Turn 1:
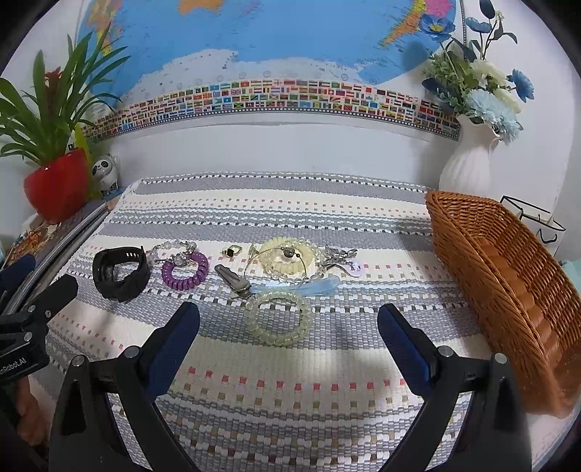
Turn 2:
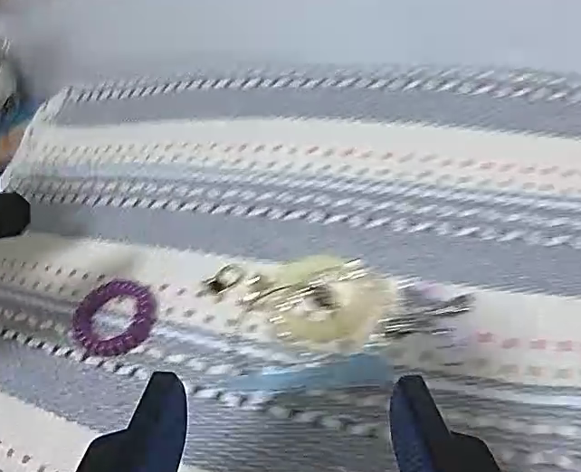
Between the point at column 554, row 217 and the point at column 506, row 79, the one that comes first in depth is the point at column 554, row 217.
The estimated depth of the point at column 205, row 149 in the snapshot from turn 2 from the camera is 0.396 m.
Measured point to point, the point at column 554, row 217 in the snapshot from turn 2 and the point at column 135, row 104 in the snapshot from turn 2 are 0.348 m apart.
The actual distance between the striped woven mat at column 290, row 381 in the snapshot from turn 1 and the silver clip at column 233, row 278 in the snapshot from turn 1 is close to 0.109 m.
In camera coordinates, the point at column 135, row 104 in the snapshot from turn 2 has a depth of 0.462 m.
